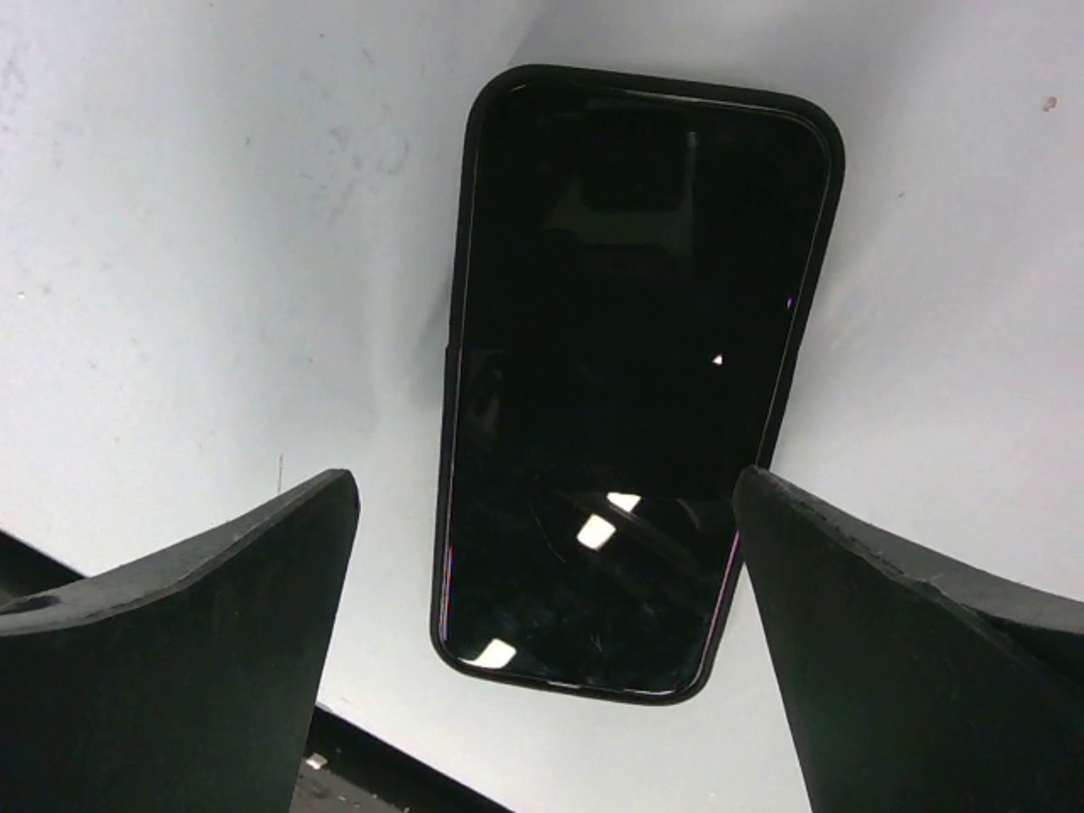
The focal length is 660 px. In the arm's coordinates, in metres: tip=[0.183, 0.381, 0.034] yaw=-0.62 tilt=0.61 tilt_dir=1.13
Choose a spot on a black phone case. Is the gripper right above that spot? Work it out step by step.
Black phone case: at (803, 110)
Going straight down, the gripper lands at: (540, 460)
Gap right in the image ~ 0.054 m
Gap up in the image ~ 0.076 m
Image right, in the arm's axes = (cos(yaw), sin(yaw)) = (cos(-0.62), sin(-0.62)) = (0.814, -0.581)
Image up, in the arm's axes = (-sin(yaw), cos(yaw)) = (0.581, 0.814)
Move = gap right * image right + gap up * image up = 0.054 * (0.814, -0.581) + 0.076 * (0.581, 0.814) = (0.088, 0.030) m
Goal = tip + move = (0.183, 0.381) + (0.088, 0.030) = (0.271, 0.411) m
Distance to move = sqrt(0.088**2 + 0.030**2) = 0.093 m
Lined up (within 0.02 m)? 0.093 >= 0.02, so no
